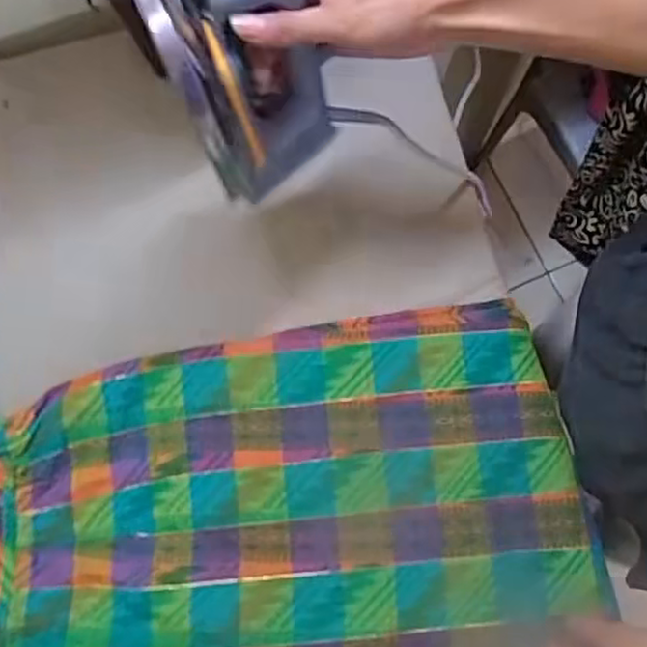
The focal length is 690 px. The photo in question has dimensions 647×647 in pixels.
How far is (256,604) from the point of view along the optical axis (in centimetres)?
57.8

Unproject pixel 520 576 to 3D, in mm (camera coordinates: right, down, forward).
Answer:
(163, 209, 558)

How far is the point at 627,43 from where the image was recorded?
15.97 inches

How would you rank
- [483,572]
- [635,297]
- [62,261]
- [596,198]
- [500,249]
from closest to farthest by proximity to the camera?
[635,297]
[483,572]
[62,261]
[596,198]
[500,249]

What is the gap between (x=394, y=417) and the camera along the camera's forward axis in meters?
0.597

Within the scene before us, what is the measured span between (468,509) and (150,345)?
318 mm

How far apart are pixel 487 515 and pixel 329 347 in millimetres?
198

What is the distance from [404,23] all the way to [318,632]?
46.3cm

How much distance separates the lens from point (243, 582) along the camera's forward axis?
585 millimetres

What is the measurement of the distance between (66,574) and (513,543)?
0.367 meters

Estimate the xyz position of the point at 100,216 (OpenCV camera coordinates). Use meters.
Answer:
(-0.201, -0.099, 0.657)

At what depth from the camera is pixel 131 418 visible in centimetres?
61.7

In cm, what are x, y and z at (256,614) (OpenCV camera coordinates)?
(-5.2, 23.5, 57.6)

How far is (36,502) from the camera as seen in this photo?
0.602 metres

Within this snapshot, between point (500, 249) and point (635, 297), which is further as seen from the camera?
point (500, 249)

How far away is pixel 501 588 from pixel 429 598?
0.060 metres

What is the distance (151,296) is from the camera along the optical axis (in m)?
0.650

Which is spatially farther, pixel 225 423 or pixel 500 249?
pixel 500 249

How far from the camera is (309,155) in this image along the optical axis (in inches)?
21.30

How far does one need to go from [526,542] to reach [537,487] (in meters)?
0.046

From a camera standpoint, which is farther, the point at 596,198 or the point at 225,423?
the point at 596,198

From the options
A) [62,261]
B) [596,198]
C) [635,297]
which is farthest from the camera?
[596,198]

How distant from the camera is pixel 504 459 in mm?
581
